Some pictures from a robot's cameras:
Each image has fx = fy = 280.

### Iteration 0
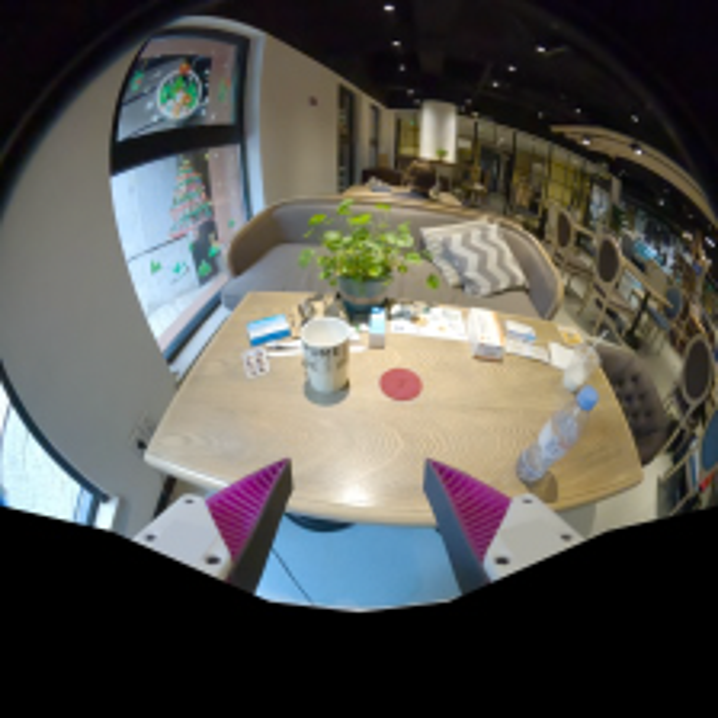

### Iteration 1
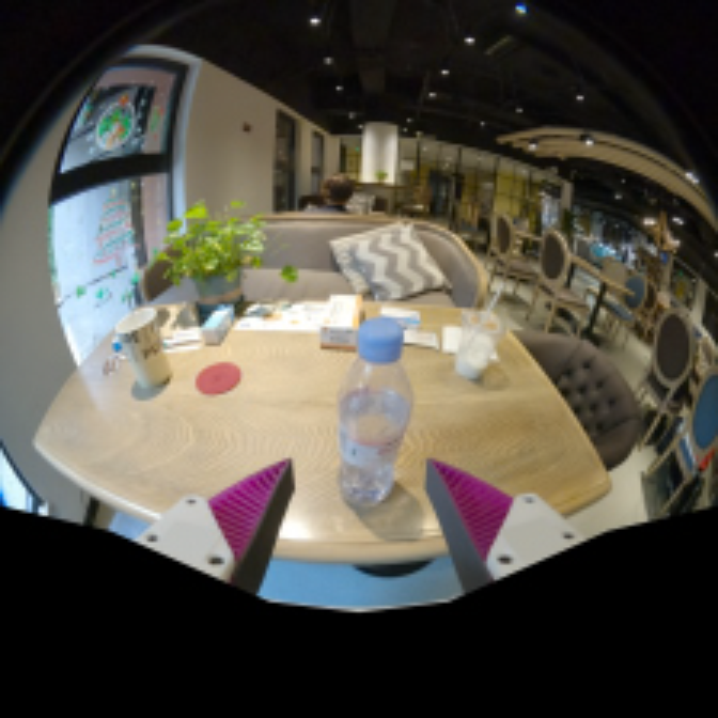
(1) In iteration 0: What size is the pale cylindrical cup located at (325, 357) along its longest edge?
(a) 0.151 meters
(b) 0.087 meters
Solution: a
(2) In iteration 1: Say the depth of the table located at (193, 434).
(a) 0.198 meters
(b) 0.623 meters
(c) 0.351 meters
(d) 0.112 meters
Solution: c
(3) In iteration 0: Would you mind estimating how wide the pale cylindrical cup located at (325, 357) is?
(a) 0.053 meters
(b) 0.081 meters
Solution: b
